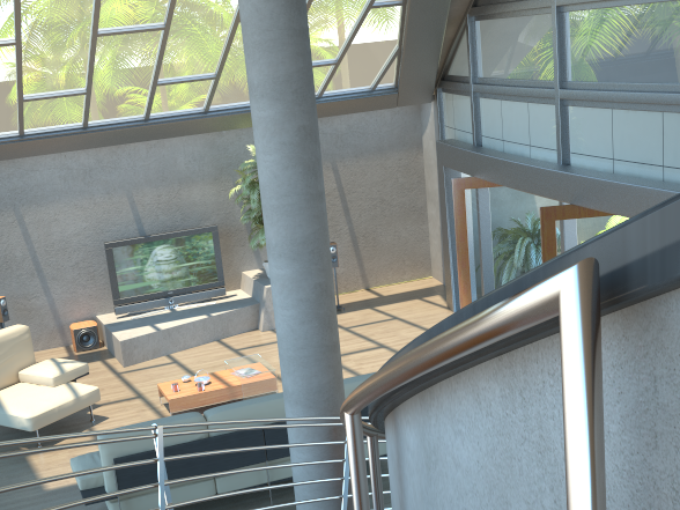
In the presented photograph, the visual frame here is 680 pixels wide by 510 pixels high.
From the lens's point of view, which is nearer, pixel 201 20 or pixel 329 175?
pixel 201 20

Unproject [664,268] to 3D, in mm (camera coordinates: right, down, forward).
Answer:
(323, 14, 1038)

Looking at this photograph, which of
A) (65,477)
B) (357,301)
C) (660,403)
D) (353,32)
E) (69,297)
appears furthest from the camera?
(357,301)

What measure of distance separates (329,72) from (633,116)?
472 centimetres

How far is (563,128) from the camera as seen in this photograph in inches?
410

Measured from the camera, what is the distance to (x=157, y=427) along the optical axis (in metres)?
4.53

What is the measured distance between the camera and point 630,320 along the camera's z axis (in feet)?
3.85

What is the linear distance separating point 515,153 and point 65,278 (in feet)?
20.7

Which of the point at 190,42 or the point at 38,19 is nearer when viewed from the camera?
the point at 38,19

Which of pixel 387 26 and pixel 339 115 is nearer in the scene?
pixel 387 26

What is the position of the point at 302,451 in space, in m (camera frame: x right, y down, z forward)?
(-0.23, 1.21, 6.26)

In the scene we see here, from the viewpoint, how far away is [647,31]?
8898 mm

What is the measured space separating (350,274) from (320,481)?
31.4ft

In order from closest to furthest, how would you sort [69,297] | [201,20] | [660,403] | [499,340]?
[660,403]
[499,340]
[201,20]
[69,297]

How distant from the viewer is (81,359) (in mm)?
13354

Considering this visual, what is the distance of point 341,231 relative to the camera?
50.2ft

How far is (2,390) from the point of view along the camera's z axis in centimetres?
1096

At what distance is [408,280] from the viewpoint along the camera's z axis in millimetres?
15827

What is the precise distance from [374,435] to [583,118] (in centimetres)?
724

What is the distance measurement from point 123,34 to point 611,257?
10.1 metres

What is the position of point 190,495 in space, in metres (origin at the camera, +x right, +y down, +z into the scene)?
(-1.23, 1.97, 8.28)

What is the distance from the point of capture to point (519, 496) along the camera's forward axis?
4.97 feet

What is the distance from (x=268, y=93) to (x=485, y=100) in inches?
275
